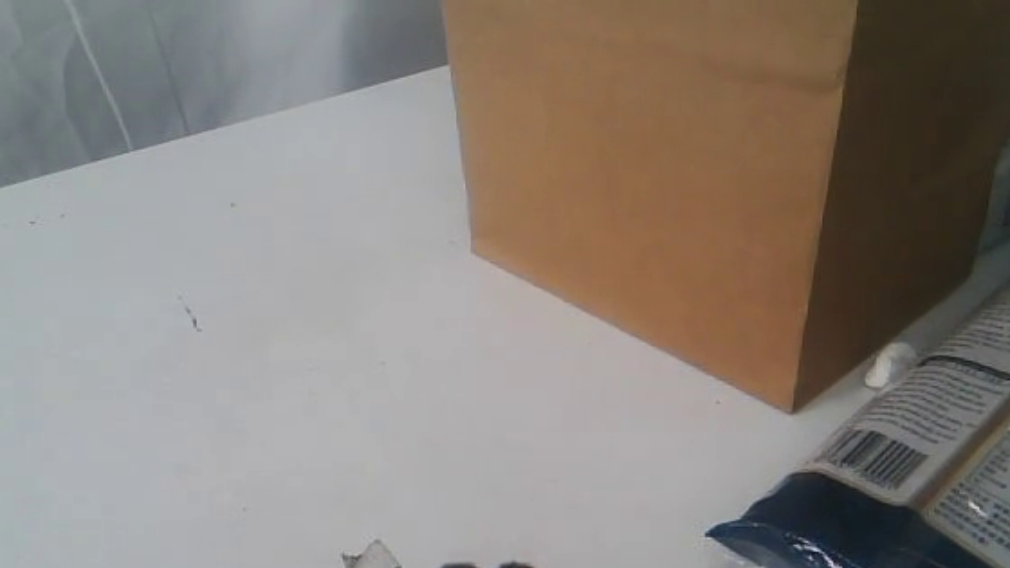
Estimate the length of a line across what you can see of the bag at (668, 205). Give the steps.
Physical size ≈ 23.6 cm
Edge pixels: (469, 205), (985, 205)
Size in the image = 985 − 469 = 516 px
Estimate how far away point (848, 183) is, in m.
0.302
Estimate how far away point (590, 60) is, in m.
0.347
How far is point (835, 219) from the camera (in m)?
0.307
